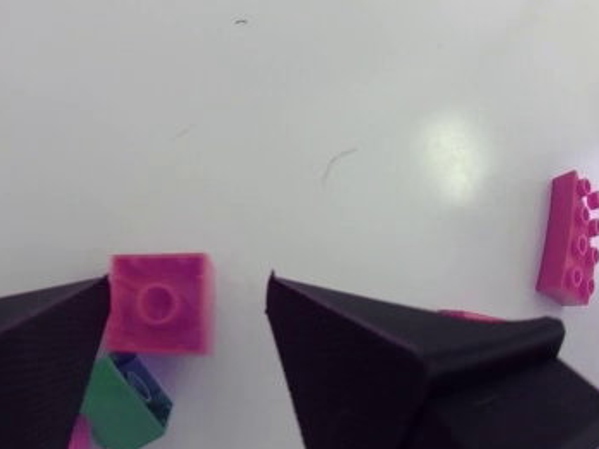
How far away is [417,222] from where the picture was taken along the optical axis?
16.6 cm

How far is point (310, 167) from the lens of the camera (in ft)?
0.520

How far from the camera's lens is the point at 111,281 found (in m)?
0.113

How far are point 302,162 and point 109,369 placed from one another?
0.105 meters

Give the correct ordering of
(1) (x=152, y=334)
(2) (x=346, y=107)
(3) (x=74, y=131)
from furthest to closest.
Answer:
(2) (x=346, y=107), (3) (x=74, y=131), (1) (x=152, y=334)

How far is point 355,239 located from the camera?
158mm

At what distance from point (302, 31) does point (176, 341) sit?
143 mm

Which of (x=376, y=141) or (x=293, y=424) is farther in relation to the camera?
(x=376, y=141)

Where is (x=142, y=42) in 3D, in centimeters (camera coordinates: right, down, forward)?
(-6.7, -8.2, 15.1)

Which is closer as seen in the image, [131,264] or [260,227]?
[131,264]

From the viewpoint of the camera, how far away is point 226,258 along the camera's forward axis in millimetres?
146

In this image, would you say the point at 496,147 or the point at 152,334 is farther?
the point at 496,147

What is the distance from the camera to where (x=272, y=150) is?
0.156 meters

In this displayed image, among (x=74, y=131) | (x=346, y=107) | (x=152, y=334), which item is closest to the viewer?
(x=152, y=334)

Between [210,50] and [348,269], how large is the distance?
0.110 metres

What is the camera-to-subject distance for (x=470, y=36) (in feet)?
0.634

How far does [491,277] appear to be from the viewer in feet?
0.563

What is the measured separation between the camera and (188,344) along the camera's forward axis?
0.371 ft

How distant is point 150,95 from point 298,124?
64 mm

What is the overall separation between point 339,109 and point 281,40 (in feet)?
0.136

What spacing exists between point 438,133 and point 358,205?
2.22 inches

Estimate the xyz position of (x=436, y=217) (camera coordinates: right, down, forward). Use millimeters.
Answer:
(62, -2, 168)

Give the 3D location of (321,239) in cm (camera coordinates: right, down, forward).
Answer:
(0.9, 0.6, 15.5)
